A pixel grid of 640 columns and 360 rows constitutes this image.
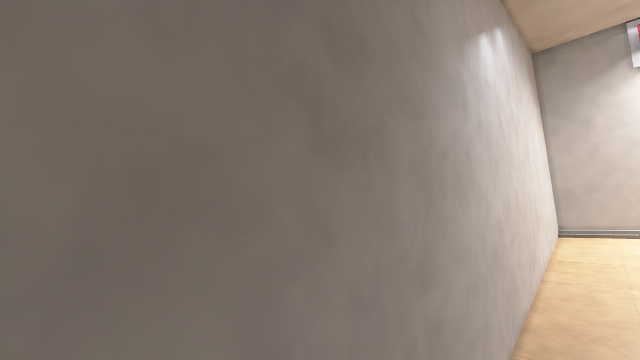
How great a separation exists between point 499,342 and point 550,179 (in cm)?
323.6

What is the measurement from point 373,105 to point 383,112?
0.166 ft

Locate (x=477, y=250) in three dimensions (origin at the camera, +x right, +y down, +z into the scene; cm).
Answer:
(70.1, 31.4, 127.6)

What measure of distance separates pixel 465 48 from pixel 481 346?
1419mm

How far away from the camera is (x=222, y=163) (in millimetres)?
445

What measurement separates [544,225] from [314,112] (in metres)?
3.208

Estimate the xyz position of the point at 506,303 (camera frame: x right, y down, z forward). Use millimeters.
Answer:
(987, 654, 1518)

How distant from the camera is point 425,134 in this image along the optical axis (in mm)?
1013

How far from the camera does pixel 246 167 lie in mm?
475

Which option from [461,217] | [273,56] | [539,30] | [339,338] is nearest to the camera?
[273,56]

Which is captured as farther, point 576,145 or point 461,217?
point 576,145

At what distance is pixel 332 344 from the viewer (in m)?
0.570

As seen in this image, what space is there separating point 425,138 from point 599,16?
356.2 cm

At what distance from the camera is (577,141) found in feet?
11.509

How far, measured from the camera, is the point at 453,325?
99.8cm

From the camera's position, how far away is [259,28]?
528mm

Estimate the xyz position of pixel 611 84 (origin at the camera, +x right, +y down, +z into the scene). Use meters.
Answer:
(3.333, -1.092, 3.281)

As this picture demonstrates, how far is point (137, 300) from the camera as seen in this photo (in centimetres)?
34.5

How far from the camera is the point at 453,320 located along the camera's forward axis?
1003 mm

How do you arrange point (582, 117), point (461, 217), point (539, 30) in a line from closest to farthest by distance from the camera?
point (461, 217), point (539, 30), point (582, 117)

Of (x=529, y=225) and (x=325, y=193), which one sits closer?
(x=325, y=193)

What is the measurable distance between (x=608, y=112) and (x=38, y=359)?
15.765 ft

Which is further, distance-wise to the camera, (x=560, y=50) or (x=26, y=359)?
(x=560, y=50)
